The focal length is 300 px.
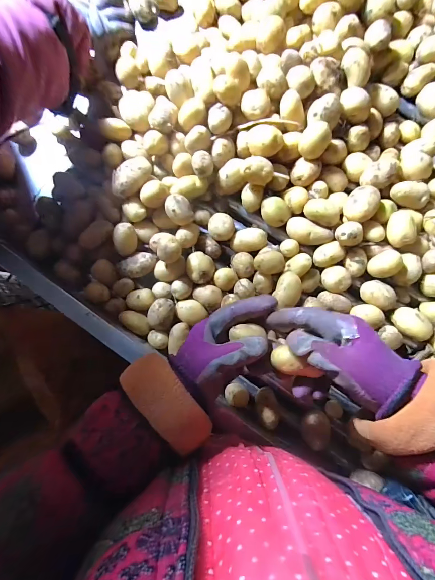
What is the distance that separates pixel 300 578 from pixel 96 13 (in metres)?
0.657

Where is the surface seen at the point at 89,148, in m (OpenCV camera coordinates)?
(-0.189, -0.208, 0.442)

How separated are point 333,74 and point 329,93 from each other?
0.111 feet

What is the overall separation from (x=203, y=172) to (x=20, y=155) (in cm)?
31.1

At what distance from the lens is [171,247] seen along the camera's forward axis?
15.49 inches

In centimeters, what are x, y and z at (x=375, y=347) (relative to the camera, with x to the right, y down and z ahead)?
(14.4, 5.2, 27.3)

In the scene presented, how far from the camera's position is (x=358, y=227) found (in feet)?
1.283

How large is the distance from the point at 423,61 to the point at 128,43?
1.463 feet

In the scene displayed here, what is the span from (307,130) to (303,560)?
0.439 metres

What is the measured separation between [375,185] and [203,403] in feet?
1.183

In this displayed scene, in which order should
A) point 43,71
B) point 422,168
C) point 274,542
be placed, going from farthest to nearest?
point 422,168
point 43,71
point 274,542

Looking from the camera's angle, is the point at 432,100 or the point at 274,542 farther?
the point at 432,100

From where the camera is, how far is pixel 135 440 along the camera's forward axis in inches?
10.22

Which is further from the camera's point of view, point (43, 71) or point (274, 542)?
point (43, 71)

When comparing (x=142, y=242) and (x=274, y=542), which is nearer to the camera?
(x=274, y=542)

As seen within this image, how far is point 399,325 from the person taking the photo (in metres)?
0.407

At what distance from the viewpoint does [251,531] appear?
0.613ft

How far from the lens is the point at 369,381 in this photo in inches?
10.09

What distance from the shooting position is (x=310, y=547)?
18.0 cm

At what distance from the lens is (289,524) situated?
195 mm

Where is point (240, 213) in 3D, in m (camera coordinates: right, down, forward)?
(0.036, -0.117, 0.458)

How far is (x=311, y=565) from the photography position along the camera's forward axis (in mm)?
168

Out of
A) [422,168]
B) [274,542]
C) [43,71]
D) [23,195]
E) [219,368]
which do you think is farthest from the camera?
[23,195]
